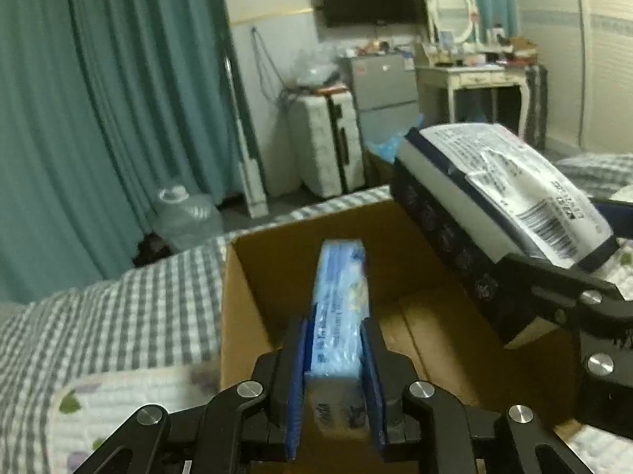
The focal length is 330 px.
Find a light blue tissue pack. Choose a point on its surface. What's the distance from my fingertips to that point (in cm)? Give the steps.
Where the fingertips would meet: at (327, 328), depth ≈ 13.1 cm
Light blue tissue pack: at (340, 307), depth ≈ 10.2 cm
Forward = object depth - fingertip depth = 10.2 - 13.1 = -2.9 cm
Right of the fingertips ≈ 0.4 cm
Down from the fingertips ≈ -1.5 cm
Total distance = sqrt(forward^2 + right^2 + down^2) = sqrt((-2.9)^2 + 0.4^2 + (-1.5)^2) = 3.3 cm
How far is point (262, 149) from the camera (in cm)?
184.2
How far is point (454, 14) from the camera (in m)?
1.655
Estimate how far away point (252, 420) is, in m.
0.066
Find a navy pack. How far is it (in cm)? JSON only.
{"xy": [501, 207], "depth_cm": 11.0}
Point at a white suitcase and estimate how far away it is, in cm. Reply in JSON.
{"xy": [326, 148], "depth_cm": 155.8}
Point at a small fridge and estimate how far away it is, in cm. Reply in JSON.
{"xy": [385, 95], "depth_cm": 153.2}
